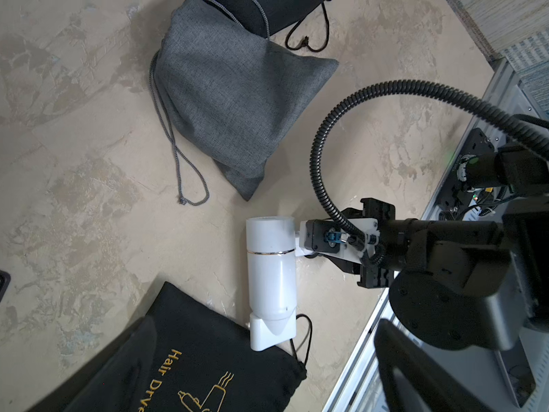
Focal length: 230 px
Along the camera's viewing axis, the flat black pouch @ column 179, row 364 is 30 centimeters out.
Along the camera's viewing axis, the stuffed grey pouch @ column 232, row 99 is 26 centimeters out.
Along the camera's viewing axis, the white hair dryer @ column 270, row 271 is 29 centimeters out.
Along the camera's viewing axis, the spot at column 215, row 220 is 32 centimeters out.
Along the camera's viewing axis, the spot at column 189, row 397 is 30 centimeters out.
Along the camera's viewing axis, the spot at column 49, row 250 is 26 centimeters out.
